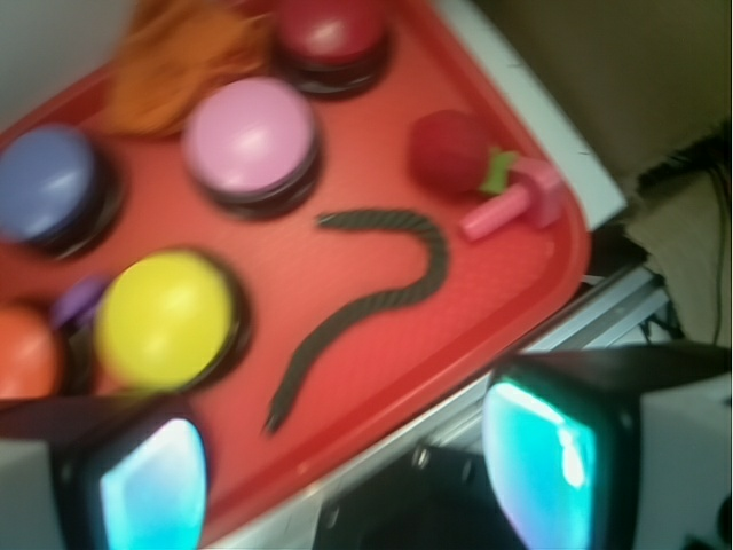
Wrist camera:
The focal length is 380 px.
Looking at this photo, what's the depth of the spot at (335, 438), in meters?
Close to 0.227 meters.
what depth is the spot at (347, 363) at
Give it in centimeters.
23.9 centimeters or so.
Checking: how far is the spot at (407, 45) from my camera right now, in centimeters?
I'd estimate 27.1 centimeters.
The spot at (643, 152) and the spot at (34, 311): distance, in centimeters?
approx 41.0 centimeters
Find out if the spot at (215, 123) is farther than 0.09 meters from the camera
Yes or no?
Yes
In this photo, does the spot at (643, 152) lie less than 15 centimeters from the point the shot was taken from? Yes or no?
No
